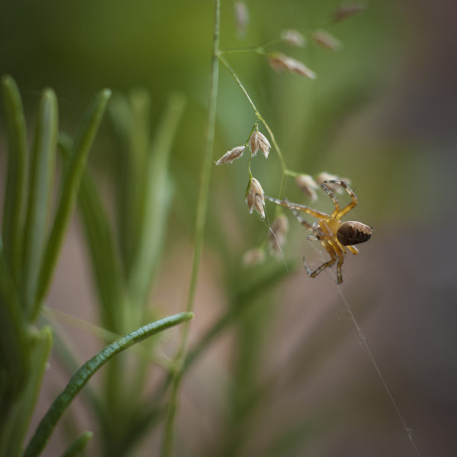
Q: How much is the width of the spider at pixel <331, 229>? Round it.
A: 1cm
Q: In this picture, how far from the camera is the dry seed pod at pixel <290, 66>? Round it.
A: 7cm
